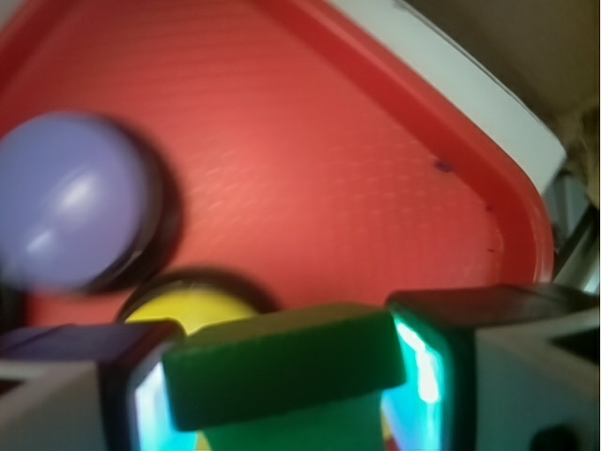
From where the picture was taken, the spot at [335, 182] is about 0.152 m away.
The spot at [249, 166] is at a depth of 0.150 m.
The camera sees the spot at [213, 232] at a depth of 0.149 m.
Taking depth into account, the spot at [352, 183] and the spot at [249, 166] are 0.051 m apart.
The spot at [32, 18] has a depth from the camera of 0.135 m.
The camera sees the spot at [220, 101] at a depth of 0.151 m.
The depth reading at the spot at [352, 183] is 0.152 m.
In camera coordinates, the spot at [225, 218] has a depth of 0.149 m.
